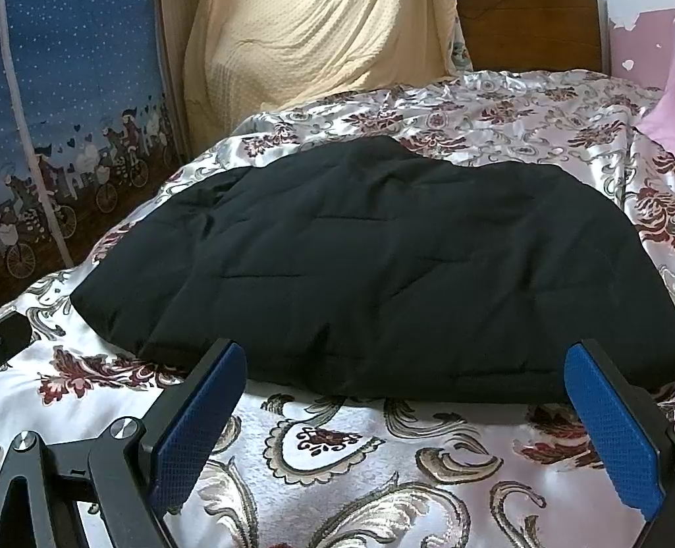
Estimate the distance that separates point (389, 480) and the bed seen at (373, 509). Give it in mm.
Answer:
17 millimeters
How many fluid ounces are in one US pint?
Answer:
16 US fluid ounces
How far are point (483, 180) and point (112, 278) from each other? Give it in mm.
Answer:
367 millimeters
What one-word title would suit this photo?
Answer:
Bedroom
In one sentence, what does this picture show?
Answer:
A black piece of fabric lies on a shiny floral bedspread, with two blue-padded gripper fingers reaching in from the bottom of the view.
Estimate how far from the lens the bed seen at (373, 509) is. Give it in mm.
Answer:
160 millimeters
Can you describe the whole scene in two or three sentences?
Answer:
A gripper with blue pads faces a dark, bunched-up piece of fabric lying on a bed with a shiny, pale floral cover. Behind it are a draped yellowish cloth, a brown wooden panel and a pink wall with peeling paint. On the left hangs a blue patterned fabric showing figures on bicycles.
